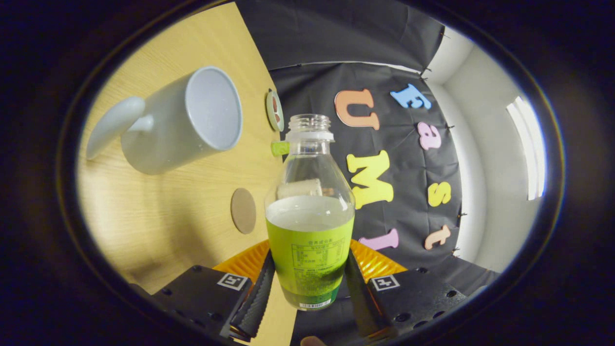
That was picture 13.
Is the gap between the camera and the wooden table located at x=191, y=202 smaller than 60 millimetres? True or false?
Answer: false
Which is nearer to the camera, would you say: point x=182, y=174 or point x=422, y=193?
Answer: point x=182, y=174
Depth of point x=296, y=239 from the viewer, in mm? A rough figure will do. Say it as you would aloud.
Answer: eighty-six millimetres
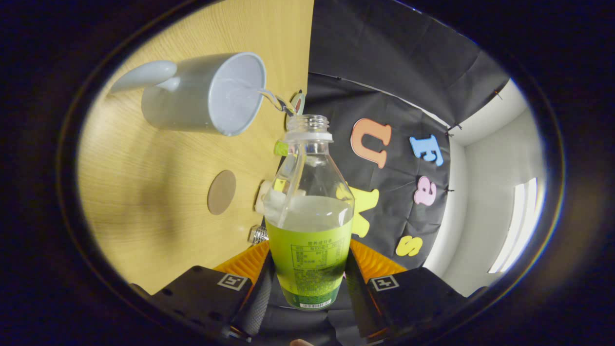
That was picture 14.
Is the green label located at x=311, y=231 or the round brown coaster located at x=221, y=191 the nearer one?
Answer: the green label
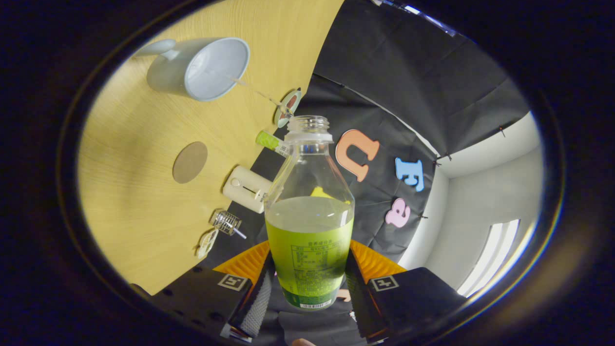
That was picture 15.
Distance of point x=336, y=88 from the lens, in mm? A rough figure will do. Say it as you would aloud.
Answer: nine hundred twenty-five millimetres
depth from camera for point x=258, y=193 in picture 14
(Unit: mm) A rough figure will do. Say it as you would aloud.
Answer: five hundred thirty-three millimetres
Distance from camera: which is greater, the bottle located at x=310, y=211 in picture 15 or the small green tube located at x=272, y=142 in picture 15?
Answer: the small green tube
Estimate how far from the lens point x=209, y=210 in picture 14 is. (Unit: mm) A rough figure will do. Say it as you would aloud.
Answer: two hundred thirty-six millimetres
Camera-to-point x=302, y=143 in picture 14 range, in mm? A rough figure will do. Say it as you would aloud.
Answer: one hundred two millimetres
